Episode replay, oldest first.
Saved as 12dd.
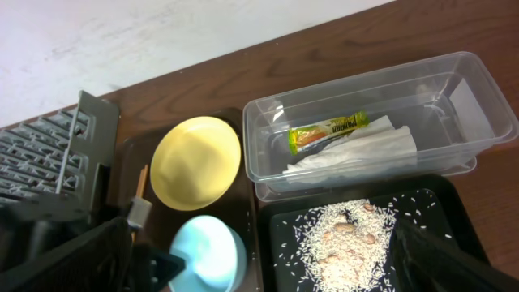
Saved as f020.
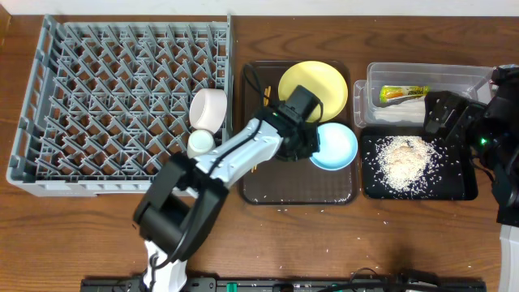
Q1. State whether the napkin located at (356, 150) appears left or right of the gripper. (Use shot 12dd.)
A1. Right

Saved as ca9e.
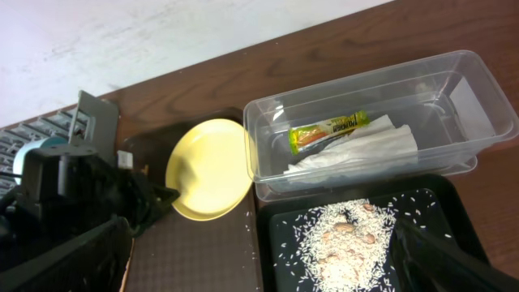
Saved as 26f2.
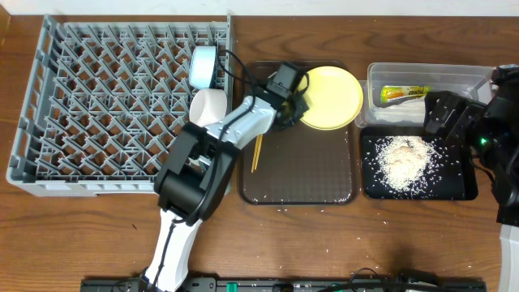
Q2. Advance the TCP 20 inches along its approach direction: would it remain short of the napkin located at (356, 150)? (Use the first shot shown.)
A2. Nope

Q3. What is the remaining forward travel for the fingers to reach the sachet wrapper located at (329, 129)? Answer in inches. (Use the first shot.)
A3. About 13.0 inches

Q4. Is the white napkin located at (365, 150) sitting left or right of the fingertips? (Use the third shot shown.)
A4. Right

